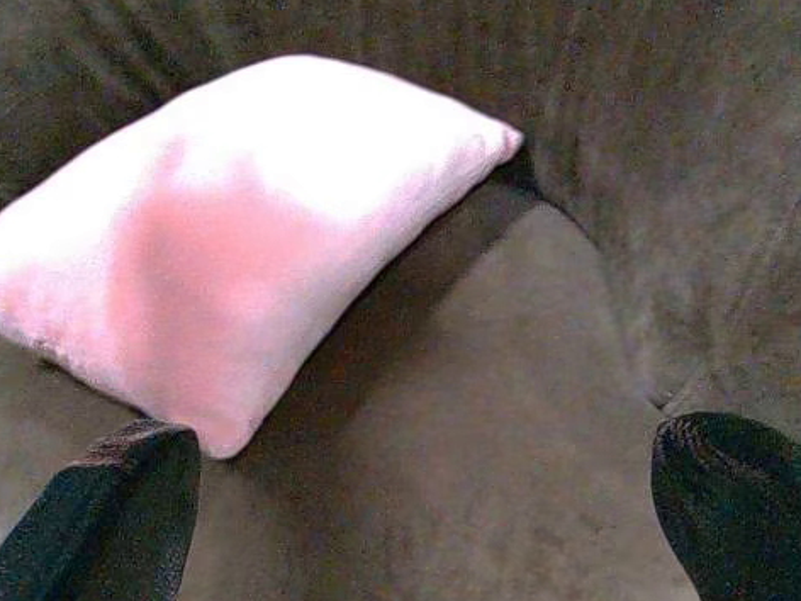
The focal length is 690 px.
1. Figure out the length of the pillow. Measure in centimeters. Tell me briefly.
About 32.4 centimeters.
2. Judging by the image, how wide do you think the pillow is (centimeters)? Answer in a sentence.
I'd say 21.6 centimeters.
